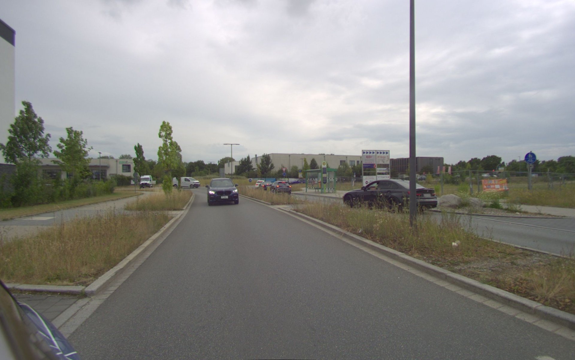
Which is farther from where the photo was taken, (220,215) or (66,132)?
(66,132)

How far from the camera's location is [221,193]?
18.6m

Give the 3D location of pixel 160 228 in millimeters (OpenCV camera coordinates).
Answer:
(-3771, 1474, 9178)

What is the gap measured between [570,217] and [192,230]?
13237mm

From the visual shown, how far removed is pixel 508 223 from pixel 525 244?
4453 mm

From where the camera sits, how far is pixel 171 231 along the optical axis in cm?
913

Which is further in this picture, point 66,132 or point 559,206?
point 66,132

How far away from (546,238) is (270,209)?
1059cm

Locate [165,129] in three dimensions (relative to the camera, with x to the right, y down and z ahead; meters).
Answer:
(-9.10, -3.72, 23.18)

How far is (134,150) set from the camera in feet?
162

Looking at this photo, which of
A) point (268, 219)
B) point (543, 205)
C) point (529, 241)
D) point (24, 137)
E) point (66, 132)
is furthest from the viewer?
point (66, 132)

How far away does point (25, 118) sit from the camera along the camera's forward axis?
20.1m

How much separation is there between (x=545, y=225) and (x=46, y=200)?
24.9m

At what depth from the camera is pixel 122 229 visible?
26.1ft

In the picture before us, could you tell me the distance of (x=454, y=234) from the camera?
629cm

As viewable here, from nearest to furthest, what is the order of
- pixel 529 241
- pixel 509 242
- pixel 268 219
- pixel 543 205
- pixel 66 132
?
pixel 509 242 < pixel 529 241 < pixel 268 219 < pixel 543 205 < pixel 66 132

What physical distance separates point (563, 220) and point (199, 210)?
1543cm

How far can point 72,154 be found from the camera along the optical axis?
2691cm

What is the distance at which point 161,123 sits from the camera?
23278 millimetres

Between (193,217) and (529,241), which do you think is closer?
(529,241)

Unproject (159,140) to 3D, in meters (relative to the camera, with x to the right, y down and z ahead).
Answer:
(-9.61, -2.93, 23.22)

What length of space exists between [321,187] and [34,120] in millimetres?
23938

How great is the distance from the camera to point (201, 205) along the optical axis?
20699 millimetres
